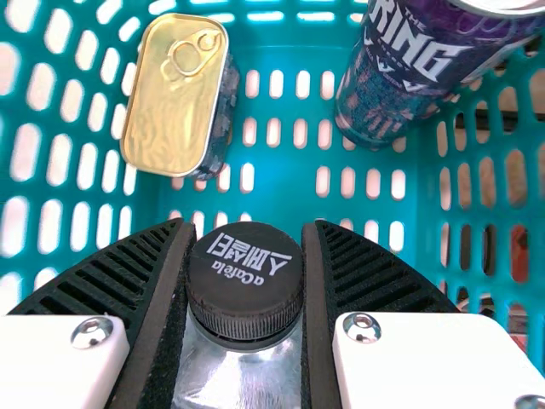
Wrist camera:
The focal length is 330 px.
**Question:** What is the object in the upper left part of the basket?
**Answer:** A gold-lidded tin with a pull tab

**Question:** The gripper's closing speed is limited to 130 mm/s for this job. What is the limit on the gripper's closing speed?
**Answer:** The gripper's closing speed is limited to 130 mm/s.

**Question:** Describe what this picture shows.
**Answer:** A gripper's two fingers are around a black-capped bottle above a teal plastic basket that also holds a gold-lidded tin and a purple can.

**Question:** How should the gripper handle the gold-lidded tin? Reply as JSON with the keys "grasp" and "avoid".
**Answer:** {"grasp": "hold it by its opposite long sides", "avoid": "catching or pulling the ring tab on the lid"}

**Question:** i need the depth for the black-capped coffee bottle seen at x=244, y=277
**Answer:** 4.1 in

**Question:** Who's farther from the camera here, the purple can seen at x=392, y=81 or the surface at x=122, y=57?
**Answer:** The surface at x=122, y=57

